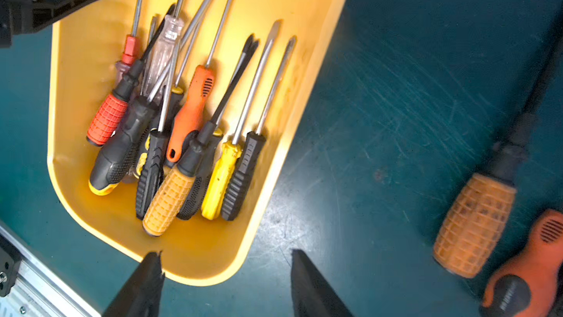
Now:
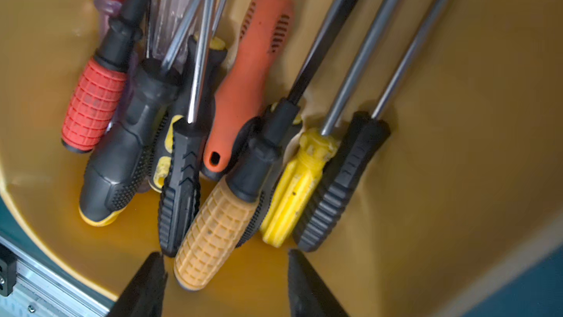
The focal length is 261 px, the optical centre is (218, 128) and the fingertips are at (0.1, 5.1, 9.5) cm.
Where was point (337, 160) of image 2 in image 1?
[240, 158]
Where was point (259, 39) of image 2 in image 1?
[197, 89]
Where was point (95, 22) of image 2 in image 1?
[114, 75]
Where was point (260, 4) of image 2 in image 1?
[198, 72]
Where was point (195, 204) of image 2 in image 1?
[159, 182]
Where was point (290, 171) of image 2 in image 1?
[217, 165]
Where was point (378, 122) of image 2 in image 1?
[260, 135]
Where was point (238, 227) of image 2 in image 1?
[181, 191]
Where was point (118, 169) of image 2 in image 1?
[116, 154]
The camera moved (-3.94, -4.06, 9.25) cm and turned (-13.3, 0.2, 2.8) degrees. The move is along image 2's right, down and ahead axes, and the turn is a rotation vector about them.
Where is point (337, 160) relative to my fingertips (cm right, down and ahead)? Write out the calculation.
Match in image 1: (240, 158)
Lens distortion: small
With the camera's turn undone = (240, 158) rotated by (13.3, -0.2, -2.8) degrees = (239, 96)
Parallax in x = 239 - 337 = -98 px
Pixels from centre = 239 - 218 = 21 px
Depth = (focal length × move right - pixels from centre × move ahead) / parallax = (261 × (-3.94) - 21 × 9.25) / (-98) = (-1028.34 - 194.25) / (-98) = -1222.59 / (-98) = 12.5 cm
Right of the camera = (x - centre x) × depth / focal length = (337 - 218) × 12.5 / 261 = 5.7 cm
Down from the camera = (y - centre y) × depth / focal length = (160 - 128) × 12.5 / 261 = 1.5 cm
From the fingertips = (right, down, depth) - fingertips = (5.7, 1.5, 12.5) - (0.1, 5.1, 9.5) = (5.6, -3.6, 3.0) cm
Between the fingers? no
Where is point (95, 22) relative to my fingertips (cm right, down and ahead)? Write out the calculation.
Match in image 1: (114, 75)
Lens distortion: small
With the camera's turn undone = (114, 75) rotated by (13.3, -0.2, -2.8) degrees = (101, 13)
Parallax in y = 13 - 22 = -9 px, too small to triangulate
Depth ≈ 12.5 cm
Right of the camera ≈ -5.9 cm
Down from the camera ≈ -4.7 cm
From the fingertips = (right, down, depth) - fingertips = (-5.9, -4.7, 12.5) - (0.1, 5.1, 9.5) = (-6.0, -9.8, 3.0) cm
Between the fingers? no
